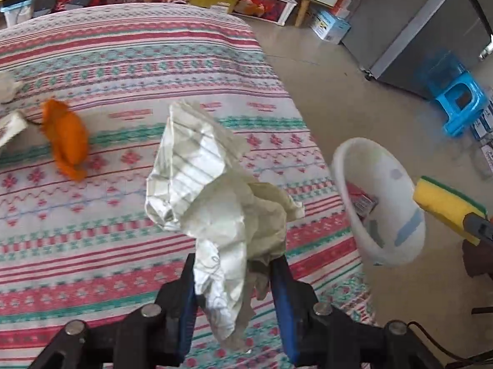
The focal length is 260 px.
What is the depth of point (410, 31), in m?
0.785
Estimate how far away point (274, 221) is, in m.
0.108
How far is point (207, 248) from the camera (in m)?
0.093
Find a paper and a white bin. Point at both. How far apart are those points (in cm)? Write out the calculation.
Paper: pixel (201, 194), depth ≈ 8.7 cm
White bin: pixel (391, 235), depth ≈ 36.4 cm
Offset in the image plane ≈ 27.6 cm
Depth offset = 36.4 - 8.7 = 27.7 cm
Distance = √(offset in the image plane² + depth offset²) = √(27.6² + 27.7²) = 39.1 cm
